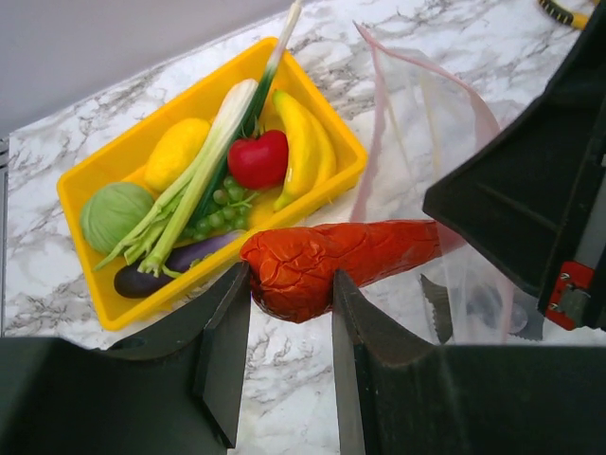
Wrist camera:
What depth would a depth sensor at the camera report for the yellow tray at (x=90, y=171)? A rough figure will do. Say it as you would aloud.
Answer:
fifty-two centimetres
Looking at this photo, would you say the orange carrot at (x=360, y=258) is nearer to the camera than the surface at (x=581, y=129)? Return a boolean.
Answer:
false
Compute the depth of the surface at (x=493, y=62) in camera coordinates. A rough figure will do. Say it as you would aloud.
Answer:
forty-eight centimetres
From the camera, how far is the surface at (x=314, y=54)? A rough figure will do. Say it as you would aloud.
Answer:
fifty-six centimetres
